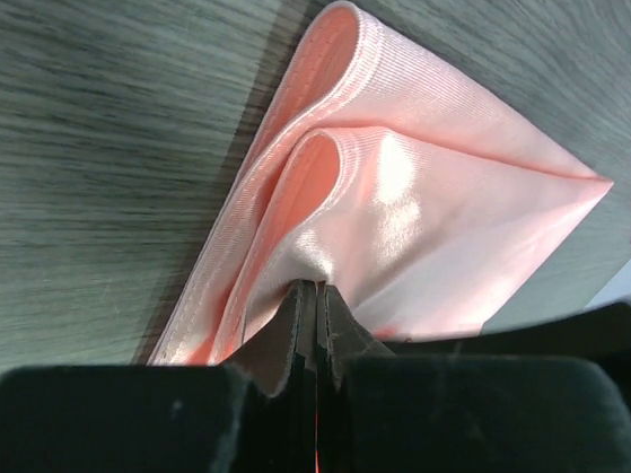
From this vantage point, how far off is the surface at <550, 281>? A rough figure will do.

40 centimetres

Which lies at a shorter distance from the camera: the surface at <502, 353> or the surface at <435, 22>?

the surface at <435, 22>

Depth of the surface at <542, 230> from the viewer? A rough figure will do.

25 centimetres

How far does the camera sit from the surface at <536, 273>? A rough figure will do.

34 centimetres

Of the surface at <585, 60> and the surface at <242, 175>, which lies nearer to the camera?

the surface at <242, 175>

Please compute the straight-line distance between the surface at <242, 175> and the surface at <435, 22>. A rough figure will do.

6 centimetres

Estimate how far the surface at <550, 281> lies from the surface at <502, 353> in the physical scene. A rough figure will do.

28 centimetres

